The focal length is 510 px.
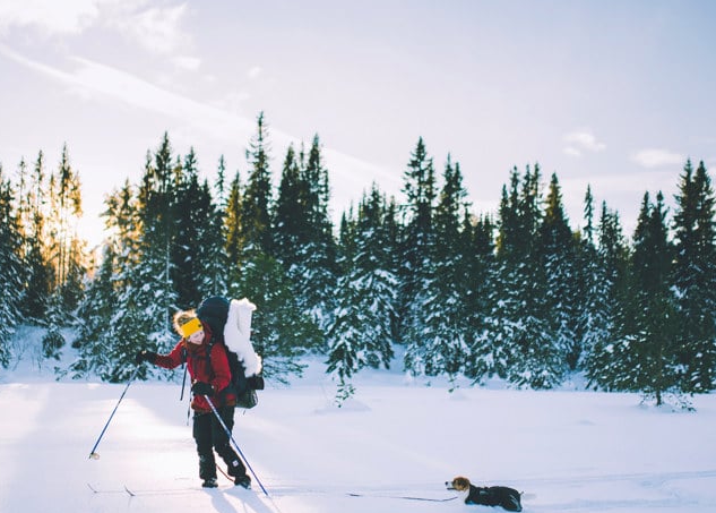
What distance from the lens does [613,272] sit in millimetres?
41978

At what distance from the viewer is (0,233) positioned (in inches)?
1382

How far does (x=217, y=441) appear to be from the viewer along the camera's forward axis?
17.8 ft

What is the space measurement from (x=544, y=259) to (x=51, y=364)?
36.0 metres

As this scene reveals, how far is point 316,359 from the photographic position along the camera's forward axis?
33978 millimetres

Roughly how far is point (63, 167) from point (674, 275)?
55839mm

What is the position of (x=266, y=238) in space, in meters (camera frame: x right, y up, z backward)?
(-7.20, 1.42, -41.37)

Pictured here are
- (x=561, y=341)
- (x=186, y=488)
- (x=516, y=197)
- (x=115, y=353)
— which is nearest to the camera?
(x=186, y=488)

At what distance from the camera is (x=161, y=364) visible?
5.68 meters

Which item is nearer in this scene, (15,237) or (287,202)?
(15,237)

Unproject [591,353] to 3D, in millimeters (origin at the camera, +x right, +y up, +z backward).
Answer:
(15419, -6437, -32778)

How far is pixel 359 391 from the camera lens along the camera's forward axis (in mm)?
17709

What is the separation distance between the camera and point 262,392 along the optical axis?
1634cm

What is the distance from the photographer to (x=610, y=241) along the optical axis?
52701 mm

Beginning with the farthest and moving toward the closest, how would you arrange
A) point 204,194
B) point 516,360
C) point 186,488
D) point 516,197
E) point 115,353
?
point 516,197 → point 204,194 → point 516,360 → point 115,353 → point 186,488

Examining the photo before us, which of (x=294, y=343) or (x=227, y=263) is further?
(x=227, y=263)

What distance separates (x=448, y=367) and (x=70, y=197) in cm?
4334

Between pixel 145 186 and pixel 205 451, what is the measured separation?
37001mm

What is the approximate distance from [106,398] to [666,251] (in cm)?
3895

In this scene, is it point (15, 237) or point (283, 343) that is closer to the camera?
point (283, 343)

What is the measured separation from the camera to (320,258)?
3576 cm

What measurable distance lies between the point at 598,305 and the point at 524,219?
1251 centimetres

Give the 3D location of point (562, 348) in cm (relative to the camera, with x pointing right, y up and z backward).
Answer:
(1453, -650, -3529)
